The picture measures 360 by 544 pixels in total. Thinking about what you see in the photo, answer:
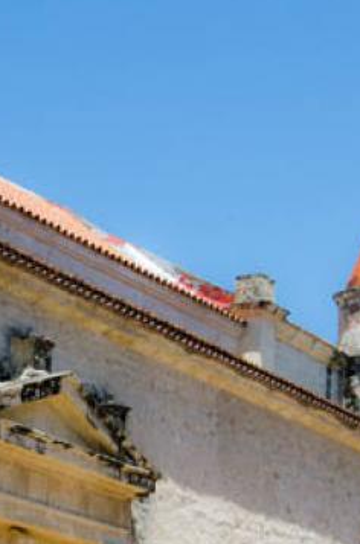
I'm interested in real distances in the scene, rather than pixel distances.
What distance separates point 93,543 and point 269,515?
3.09m

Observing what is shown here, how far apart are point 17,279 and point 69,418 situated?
3.42 feet

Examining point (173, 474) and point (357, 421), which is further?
point (357, 421)

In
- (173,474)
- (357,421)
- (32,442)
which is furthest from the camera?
(357,421)

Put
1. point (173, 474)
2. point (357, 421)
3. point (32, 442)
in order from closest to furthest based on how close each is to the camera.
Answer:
point (32, 442), point (173, 474), point (357, 421)

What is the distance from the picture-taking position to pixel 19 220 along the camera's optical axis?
1562 centimetres

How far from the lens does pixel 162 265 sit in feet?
73.0

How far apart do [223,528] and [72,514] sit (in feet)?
8.21

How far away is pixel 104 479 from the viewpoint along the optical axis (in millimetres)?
12666

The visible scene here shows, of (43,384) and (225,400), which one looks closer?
(43,384)

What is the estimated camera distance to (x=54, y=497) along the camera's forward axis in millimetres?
12308

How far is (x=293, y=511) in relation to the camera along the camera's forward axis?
1572 centimetres

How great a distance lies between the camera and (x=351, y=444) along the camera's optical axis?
1680 centimetres

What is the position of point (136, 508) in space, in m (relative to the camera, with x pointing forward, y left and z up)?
(13.42, 0.33, -1.79)

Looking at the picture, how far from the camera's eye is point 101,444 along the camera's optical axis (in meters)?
12.8

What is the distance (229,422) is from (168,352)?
46.9 inches

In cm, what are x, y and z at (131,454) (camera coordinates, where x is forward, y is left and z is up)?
(1311, 35, -135)

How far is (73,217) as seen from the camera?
21425 mm

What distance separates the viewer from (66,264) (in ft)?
53.4

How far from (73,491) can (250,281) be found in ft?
22.8

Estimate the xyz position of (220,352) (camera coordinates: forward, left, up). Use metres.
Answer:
(14.67, -0.33, -0.67)

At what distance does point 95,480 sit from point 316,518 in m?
3.97
